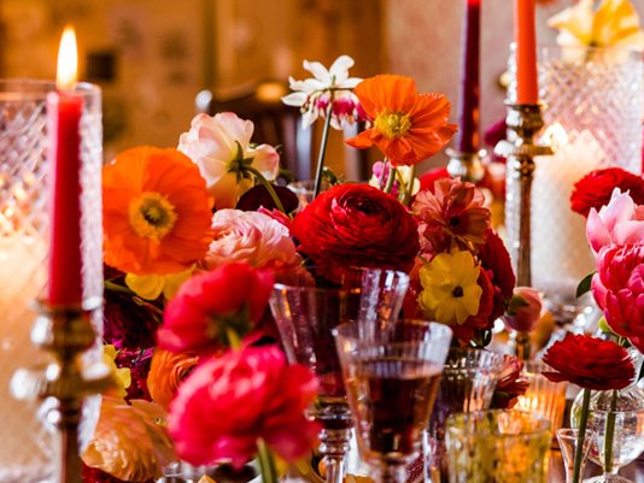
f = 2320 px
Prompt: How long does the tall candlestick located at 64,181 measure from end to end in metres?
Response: around 0.17 m

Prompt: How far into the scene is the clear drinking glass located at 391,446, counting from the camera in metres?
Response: around 1.57 m

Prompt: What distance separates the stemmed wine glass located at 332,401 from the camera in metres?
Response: around 1.66 m

